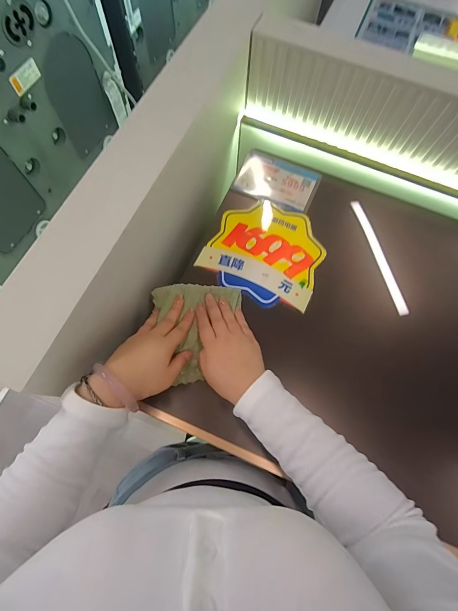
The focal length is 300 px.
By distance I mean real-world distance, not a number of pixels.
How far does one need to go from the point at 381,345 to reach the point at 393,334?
0.455 feet

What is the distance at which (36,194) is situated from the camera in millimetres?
659

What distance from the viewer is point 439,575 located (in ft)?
0.85

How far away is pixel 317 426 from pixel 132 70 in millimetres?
932

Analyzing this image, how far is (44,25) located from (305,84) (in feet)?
1.57

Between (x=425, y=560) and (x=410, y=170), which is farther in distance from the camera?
(x=410, y=170)

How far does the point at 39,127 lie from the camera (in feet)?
1.97

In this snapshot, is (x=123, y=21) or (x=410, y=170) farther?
(x=123, y=21)

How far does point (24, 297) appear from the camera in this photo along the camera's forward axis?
1.272 ft

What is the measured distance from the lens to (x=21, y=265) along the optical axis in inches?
14.93

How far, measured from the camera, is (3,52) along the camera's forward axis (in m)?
0.49

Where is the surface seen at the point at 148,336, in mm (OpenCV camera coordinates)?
(-113, 43, 426)

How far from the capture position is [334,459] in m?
0.35

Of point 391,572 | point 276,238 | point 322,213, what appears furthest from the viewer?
point 322,213

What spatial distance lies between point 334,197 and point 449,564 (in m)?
2.03

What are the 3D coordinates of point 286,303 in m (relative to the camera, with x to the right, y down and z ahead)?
(0.097, -0.004, 0.508)

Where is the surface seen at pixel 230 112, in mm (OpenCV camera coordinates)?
(2, -390, 612)

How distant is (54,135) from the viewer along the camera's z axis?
0.65 metres

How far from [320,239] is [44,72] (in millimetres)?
1932

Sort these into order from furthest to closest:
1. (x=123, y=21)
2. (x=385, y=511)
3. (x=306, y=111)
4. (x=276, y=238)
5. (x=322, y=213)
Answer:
(x=322, y=213)
(x=123, y=21)
(x=306, y=111)
(x=276, y=238)
(x=385, y=511)

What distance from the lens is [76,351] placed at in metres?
0.40

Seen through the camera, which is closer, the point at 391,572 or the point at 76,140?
the point at 391,572

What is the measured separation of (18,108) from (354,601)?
2.611 ft
